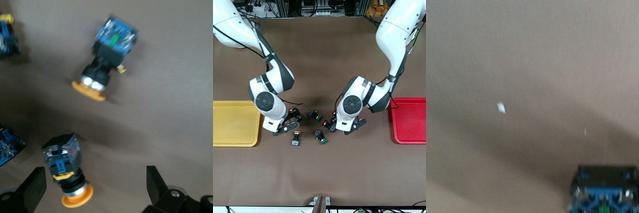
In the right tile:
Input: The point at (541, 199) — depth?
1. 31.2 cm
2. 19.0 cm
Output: 2.
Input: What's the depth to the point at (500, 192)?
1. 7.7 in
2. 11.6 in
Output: 1.
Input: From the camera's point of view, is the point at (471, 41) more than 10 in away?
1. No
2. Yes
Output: 1.
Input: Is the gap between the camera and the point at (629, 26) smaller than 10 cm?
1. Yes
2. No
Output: 2.
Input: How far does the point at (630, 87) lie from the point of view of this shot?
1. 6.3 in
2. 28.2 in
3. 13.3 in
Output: 1.
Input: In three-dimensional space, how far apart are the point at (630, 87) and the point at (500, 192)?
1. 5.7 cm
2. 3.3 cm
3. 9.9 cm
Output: 3.
